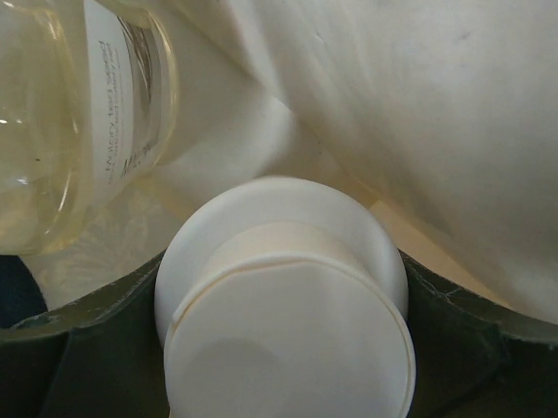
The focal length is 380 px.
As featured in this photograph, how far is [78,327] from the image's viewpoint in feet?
0.230

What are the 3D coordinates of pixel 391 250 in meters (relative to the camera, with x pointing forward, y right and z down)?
(0.110, 0.033, 0.012)

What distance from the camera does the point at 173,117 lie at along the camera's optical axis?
0.780ft

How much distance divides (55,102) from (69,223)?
0.127 feet

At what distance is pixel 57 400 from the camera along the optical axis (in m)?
0.062

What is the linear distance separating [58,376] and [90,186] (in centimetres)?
6.9

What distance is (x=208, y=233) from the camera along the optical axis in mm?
106

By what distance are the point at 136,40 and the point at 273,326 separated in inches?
4.86

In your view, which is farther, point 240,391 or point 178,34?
point 178,34

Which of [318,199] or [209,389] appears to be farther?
[318,199]

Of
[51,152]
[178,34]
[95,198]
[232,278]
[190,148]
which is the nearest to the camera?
[232,278]

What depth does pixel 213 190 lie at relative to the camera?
25.5 cm

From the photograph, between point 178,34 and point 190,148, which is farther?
point 190,148

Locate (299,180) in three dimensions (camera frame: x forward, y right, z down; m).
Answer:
(0.110, 0.006, -0.008)

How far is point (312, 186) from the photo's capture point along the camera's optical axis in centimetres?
10.9

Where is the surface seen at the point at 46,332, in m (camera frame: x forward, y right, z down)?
(0.066, -0.040, 0.022)

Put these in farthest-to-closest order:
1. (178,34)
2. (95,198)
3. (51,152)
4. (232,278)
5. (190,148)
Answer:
(190,148)
(178,34)
(95,198)
(51,152)
(232,278)

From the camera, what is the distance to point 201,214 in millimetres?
108

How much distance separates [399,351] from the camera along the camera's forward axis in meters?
0.078

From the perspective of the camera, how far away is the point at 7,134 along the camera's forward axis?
0.303 ft

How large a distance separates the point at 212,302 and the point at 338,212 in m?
0.047

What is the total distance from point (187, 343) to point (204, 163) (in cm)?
18.4
